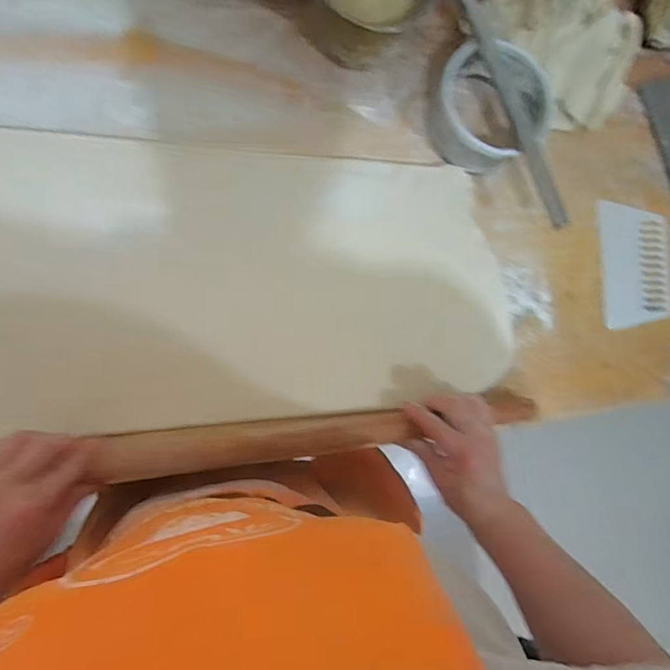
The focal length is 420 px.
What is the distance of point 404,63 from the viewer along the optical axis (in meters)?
0.510

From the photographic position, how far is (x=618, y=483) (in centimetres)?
145.7

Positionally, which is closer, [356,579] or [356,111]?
[356,579]

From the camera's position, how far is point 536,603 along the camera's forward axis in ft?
1.232

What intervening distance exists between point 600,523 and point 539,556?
1.416m

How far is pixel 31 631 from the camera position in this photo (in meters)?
0.172

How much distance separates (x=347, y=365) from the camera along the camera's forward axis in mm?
510

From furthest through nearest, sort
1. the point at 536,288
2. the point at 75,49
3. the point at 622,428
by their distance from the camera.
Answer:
the point at 622,428 → the point at 536,288 → the point at 75,49

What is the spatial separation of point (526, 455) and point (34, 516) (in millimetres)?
1597

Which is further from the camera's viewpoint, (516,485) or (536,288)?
(516,485)

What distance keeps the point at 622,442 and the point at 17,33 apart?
1.800m

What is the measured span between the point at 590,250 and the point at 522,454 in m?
1.243

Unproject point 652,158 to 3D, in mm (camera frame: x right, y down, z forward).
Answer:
(418, -233, 550)

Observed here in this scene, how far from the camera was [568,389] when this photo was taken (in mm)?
526

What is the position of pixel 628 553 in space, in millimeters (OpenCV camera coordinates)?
(1019, 757, 1446)

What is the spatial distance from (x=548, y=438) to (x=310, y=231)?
4.597ft

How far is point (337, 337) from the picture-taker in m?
0.512

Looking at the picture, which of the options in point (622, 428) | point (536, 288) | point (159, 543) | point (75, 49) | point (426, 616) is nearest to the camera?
point (426, 616)

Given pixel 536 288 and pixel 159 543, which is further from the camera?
pixel 536 288

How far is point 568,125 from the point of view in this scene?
526 mm

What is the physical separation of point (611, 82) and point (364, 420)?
507 mm

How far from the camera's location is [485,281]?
1.679ft

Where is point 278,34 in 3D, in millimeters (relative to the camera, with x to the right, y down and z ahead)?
(-63, -338, 468)
